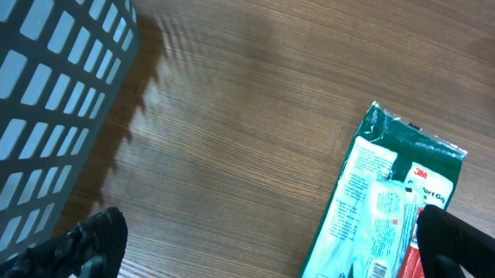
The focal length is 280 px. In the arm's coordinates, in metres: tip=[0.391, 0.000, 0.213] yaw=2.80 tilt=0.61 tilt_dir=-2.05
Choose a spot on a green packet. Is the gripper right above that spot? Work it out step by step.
Green packet: at (395, 153)
Spot straight below the gripper: (252, 182)
Error right in the picture ≈ 0.164 m
Error up in the picture ≈ 0.033 m
Picture right, in the arm's axes = (cos(yaw), sin(yaw)) = (cos(2.80), sin(2.80)) = (-0.942, 0.335)
Picture up, in the arm's axes = (-sin(yaw), cos(yaw)) = (-0.335, -0.942)
Move = error right × picture right + error up × picture up = 0.164 × (-0.942, 0.335) + 0.033 × (-0.335, -0.942) = (-0.166, 0.024) m
Goal = tip + move = (0.391, 0.000) + (-0.166, 0.024) = (0.225, 0.024) m
Distance to move = √((-0.166)² + 0.024²) = 0.168 m
Lined up (within 0.02 m)? 0.168 ≥ 0.02, so no
